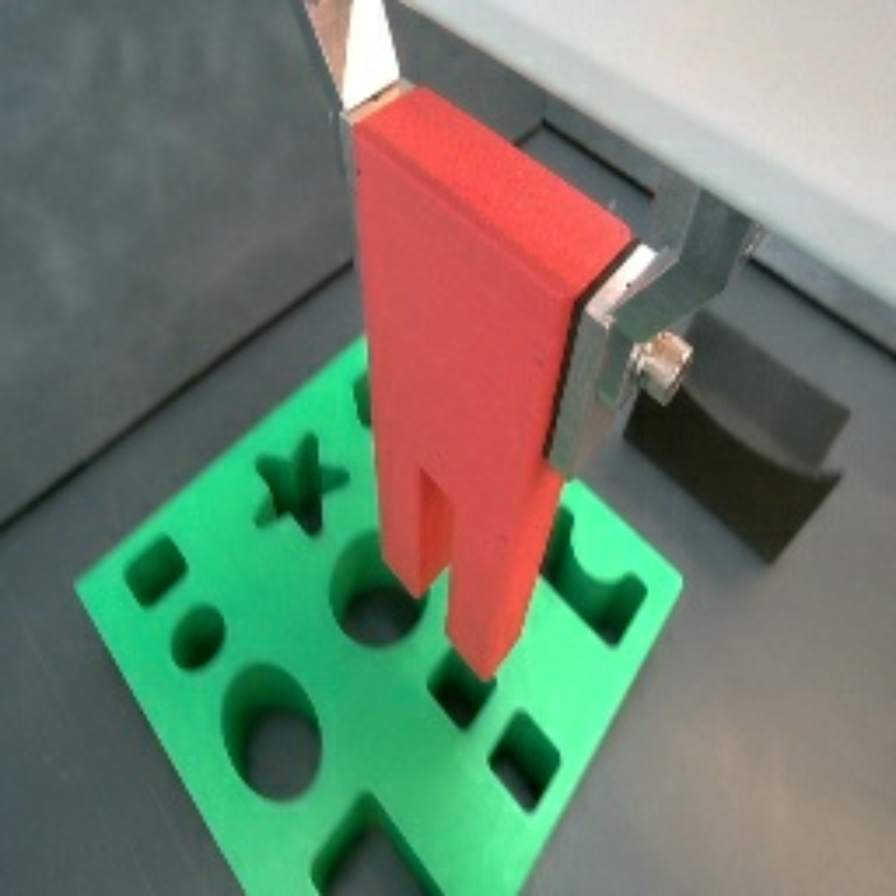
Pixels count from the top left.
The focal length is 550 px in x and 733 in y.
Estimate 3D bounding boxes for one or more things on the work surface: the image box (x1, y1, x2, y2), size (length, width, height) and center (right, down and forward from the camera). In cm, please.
1. black curved block: [626, 312, 850, 560]; [11.4, 11.0, 6.2]; [20.8, -1.9, 38.7] cm

